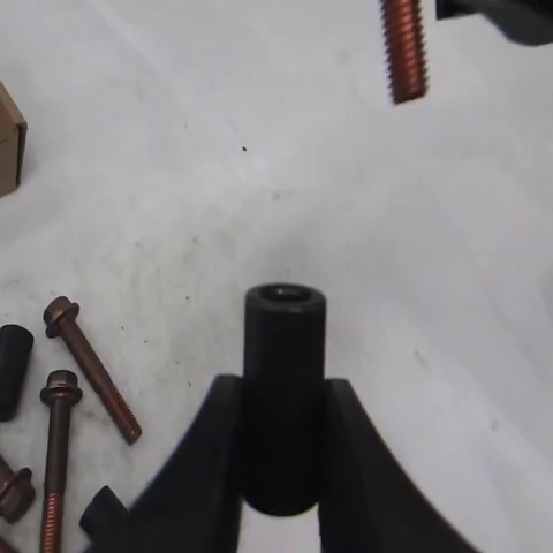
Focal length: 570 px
Estimate the black sleeve's real width, not how big it looks in the image.
Answer: 15 mm wide.
Compute the real length of the black sleeve.
Answer: It measures roughly 43 mm.
Estimate the distance between the camera and the black sleeve.
Answer: Roughly 103 mm from the viewpoint.
